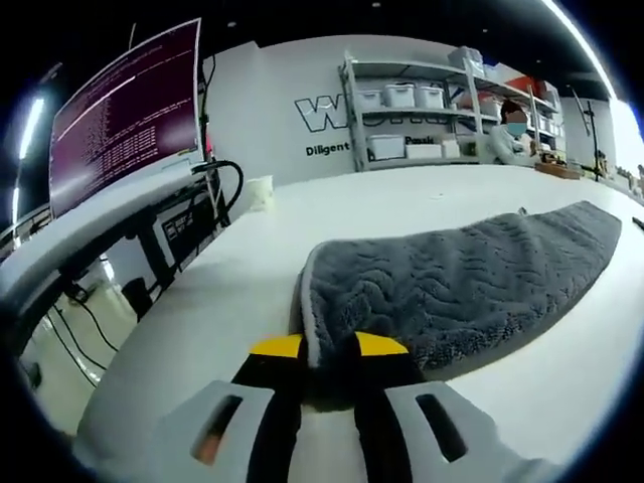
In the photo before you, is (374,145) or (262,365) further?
(374,145)

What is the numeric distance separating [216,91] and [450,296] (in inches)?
114.39

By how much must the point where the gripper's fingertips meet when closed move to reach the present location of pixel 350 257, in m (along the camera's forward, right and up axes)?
(0.070, 0.025, 0.036)

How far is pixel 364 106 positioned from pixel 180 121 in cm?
215.7

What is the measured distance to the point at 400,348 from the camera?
88 mm

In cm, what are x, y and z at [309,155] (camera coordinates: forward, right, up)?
(240.7, -20.1, 102.9)

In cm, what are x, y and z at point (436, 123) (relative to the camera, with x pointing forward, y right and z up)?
(228.6, 148.8, 160.0)

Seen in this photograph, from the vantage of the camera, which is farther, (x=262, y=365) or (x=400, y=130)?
(x=400, y=130)

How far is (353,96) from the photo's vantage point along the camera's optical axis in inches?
64.66

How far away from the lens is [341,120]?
2.265m

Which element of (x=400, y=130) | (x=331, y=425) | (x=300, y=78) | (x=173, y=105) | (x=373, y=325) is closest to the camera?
(x=331, y=425)

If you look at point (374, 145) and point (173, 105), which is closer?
point (173, 105)

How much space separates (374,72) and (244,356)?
269.8cm

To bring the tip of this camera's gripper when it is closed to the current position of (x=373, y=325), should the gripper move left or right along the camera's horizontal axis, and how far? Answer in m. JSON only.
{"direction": "right", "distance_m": 0.032}

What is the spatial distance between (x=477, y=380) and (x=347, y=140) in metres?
2.631

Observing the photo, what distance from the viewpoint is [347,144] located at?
93.75 inches

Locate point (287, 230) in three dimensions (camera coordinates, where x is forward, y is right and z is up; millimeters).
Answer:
(351, -65, 18)

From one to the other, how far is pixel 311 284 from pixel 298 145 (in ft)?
8.212

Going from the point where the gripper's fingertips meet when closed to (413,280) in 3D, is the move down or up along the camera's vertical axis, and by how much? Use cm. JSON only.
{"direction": "up", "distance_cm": 2.1}

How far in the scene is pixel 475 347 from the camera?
0.087 meters

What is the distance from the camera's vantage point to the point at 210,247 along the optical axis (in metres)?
0.352

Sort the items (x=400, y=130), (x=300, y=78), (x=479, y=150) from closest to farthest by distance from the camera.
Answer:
(x=479, y=150) → (x=300, y=78) → (x=400, y=130)

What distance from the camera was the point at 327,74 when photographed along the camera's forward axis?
2029 mm

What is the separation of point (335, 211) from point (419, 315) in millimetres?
305

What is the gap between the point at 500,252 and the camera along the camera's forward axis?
0.156 m

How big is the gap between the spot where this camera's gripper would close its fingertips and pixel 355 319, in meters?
0.021

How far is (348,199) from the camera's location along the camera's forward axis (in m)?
0.481
